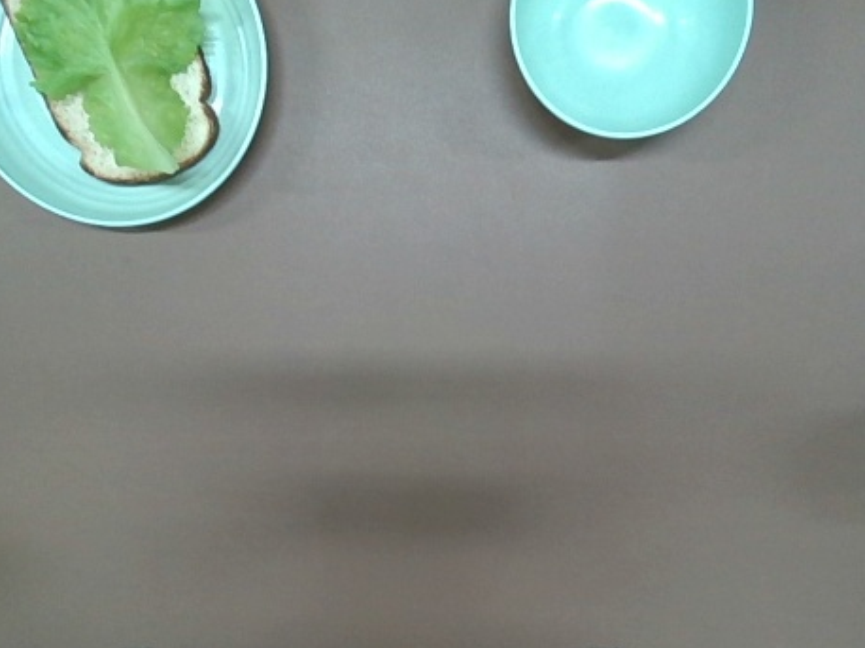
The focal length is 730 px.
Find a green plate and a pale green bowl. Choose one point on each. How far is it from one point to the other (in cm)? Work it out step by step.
Green plate: pixel (4, 116), depth ≈ 46.1 cm
Pale green bowl: pixel (629, 17), depth ≈ 44.3 cm
Gap in the image plane ≈ 39.5 cm
Depth gap = 46.1 - 44.3 = 1.8 cm
Straight-line distance = sqrt(gap in the image plane^2 + depth gap^2) = sqrt(39.5^2 + 1.8^2) = 39.5 cm
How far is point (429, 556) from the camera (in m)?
0.532
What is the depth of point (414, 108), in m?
0.468
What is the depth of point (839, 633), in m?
0.540
